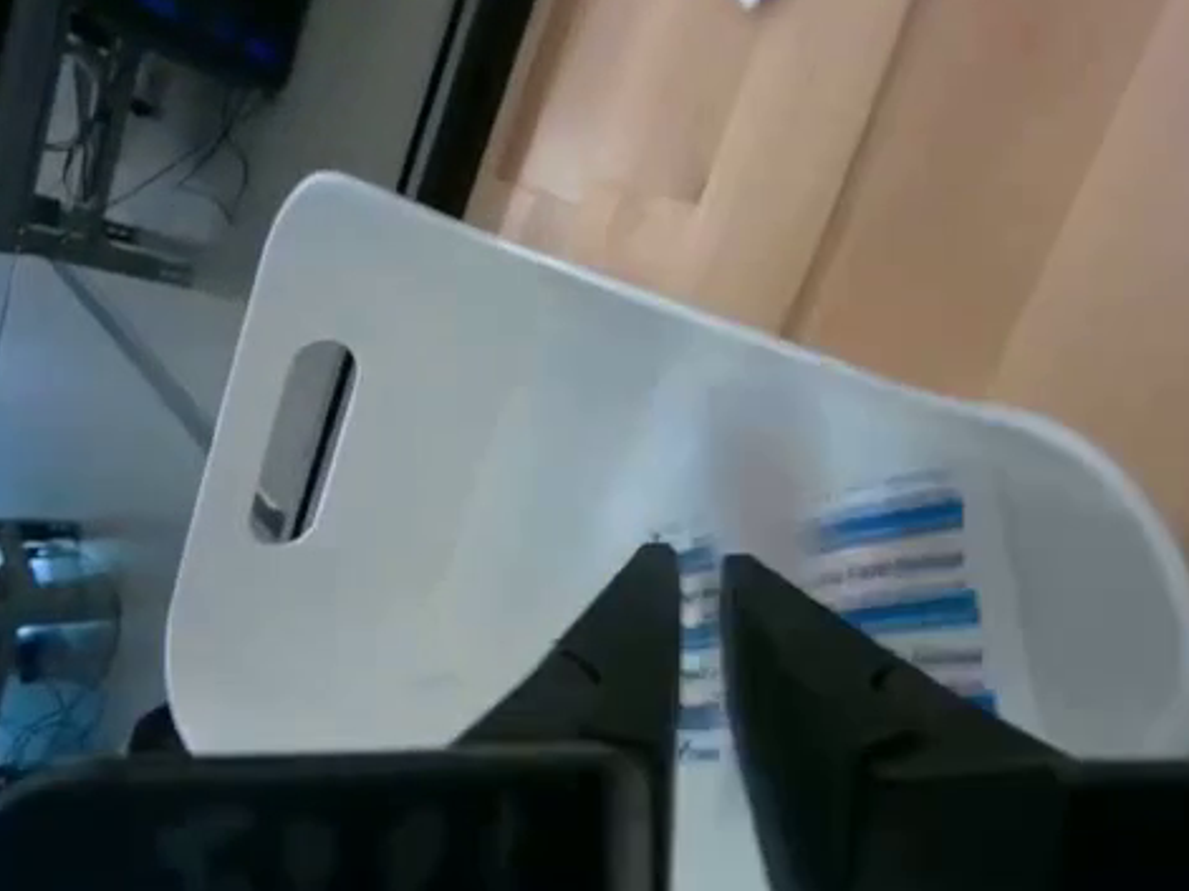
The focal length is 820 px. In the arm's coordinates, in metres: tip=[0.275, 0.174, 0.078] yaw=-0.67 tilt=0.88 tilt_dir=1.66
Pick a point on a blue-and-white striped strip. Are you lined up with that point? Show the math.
Blue-and-white striped strip: at (899, 569)
Where the gripper would land, going straight down: (905, 605)
Error right in the picture ≈ -0.001 m
Error up in the picture ≈ 0.007 m
Picture right, in the arm's axes = (cos(yaw), sin(yaw)) = (cos(-0.67), sin(-0.67)) = (0.784, -0.621)
Picture up, in the arm's axes = (-sin(yaw), cos(yaw)) = (0.621, 0.784)
Move = error right × picture right + error up × picture up = -0.001 × (0.784, -0.621) + 0.007 × (0.621, 0.784) = (0.004, 0.006) m
New position = tip + move = (0.275, 0.174) + (0.004, 0.006) = (0.279, 0.180) m
Distance to move = √(0.004² + 0.006²) = 0.007 m
Lined up (within 0.02 m)? 0.007 < 0.02, so yes
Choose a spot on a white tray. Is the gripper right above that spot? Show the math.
White tray: at (443, 415)
Where the gripper would land, going straight down: (905, 605)
Error right in the picture ≈ -0.114 m
Error up in the picture ≈ 0.054 m
Picture right, in the arm's axes = (cos(yaw), sin(yaw)) = (cos(-0.67), sin(-0.67)) = (0.784, -0.621)
Picture up, in the arm's axes = (-sin(yaw), cos(yaw)) = (0.621, 0.784)
Move = error right × picture right + error up × picture up = -0.114 × (0.784, -0.621) + 0.054 × (0.621, 0.784) = (-0.056, 0.113) m
New position = tip + move = (0.275, 0.174) + (-0.056, 0.113) = (0.219, 0.287) m
Distance to move = √((-0.056)² + 0.113²) = 0.126 m
Lined up (within 0.02 m)? 0.126 ≥ 0.02, so no
